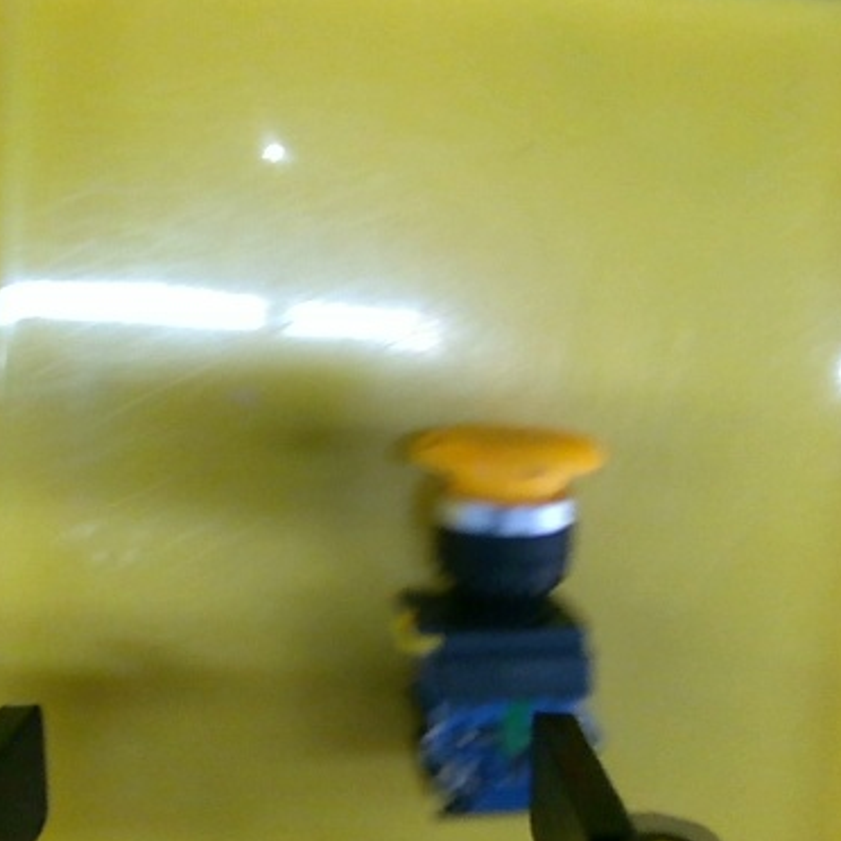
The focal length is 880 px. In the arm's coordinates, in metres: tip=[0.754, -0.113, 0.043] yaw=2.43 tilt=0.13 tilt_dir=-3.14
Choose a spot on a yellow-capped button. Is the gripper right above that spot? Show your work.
Yellow-capped button: pixel (491, 462)
Where the gripper would land: (289, 673)
Error right in the image ≈ 0.043 m
Error up in the image ≈ 0.049 m
Image right, in the arm's axes = (cos(yaw), sin(yaw)) = (cos(2.43), sin(2.43)) = (-0.757, 0.653)
Image up, in the arm's axes = (-sin(yaw), cos(yaw)) = (-0.653, -0.757)
Move = error right * image right + error up * image up = 0.043 * (-0.757, 0.653) + 0.049 * (-0.653, -0.757) = (-0.065, -0.009) m
Goal = tip + move = (0.754, -0.113) + (-0.065, -0.009) = (0.689, -0.122) m
Distance to move = sqrt((-0.065)^2 + (-0.009)^2) = 0.066 m
Lined up (within 0.02 m)? 0.066 >= 0.02, so no
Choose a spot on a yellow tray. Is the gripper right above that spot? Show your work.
Yellow tray: pixel (236, 179)
Where the gripper would land: (289, 673)
Error right in the image ≈ -0.009 m
Error up in the image ≈ 0.112 m
Image right, in the arm's axes = (cos(yaw), sin(yaw)) = (cos(2.43), sin(2.43)) = (-0.757, 0.653)
Image up, in the arm's axes = (-sin(yaw), cos(yaw)) = (-0.653, -0.757)
Move = error right * image right + error up * image up = -0.009 * (-0.757, 0.653) + 0.112 * (-0.653, -0.757) = (-0.066, -0.091) m
Goal = tip + move = (0.754, -0.113) + (-0.066, -0.091) = (0.688, -0.204) m
Distance to move = sqrt((-0.066)^2 + (-0.091)^2) = 0.112 m
Lined up (within 0.02 m)? 0.112 >= 0.02, so no
